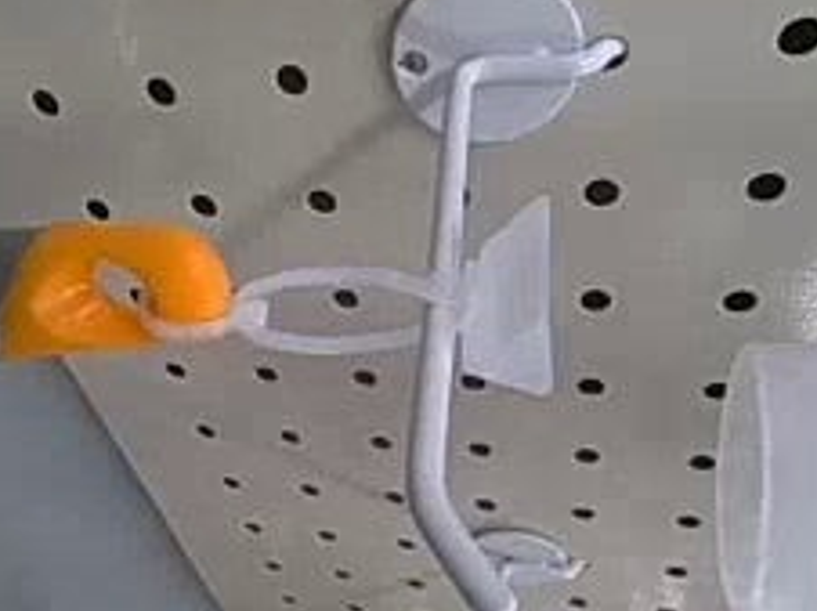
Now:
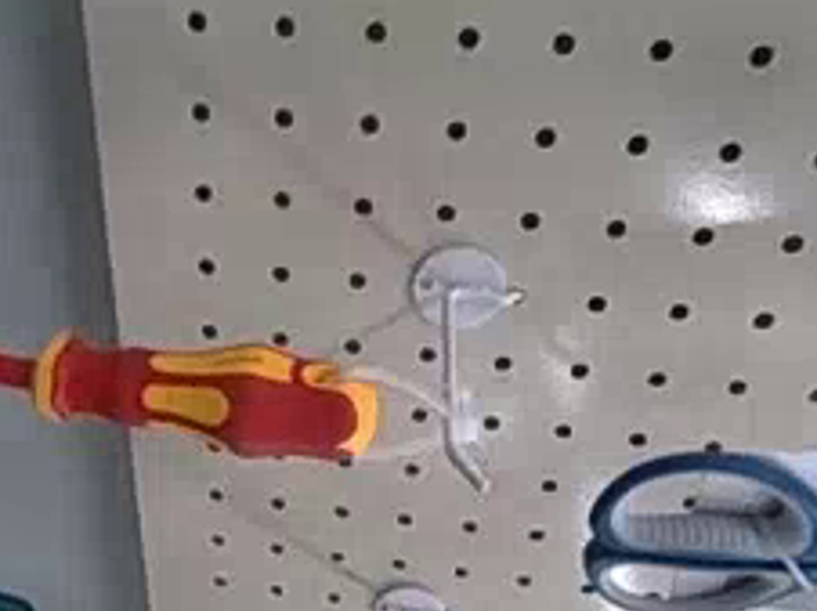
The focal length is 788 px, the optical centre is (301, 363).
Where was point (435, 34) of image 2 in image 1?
hidden
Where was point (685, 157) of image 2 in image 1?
hidden
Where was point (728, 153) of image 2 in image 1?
out of view
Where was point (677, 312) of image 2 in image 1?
hidden
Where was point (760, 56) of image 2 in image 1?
out of view
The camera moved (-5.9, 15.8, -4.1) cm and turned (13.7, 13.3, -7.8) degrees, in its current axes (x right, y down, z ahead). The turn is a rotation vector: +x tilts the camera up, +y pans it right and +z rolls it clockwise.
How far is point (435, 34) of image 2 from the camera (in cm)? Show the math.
In image 1: hidden, so can't triangulate
Estimated depth ≈ 24.4 cm
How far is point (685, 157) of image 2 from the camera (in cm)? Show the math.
In image 1: hidden, so can't triangulate
Estimated depth ≈ 25.1 cm
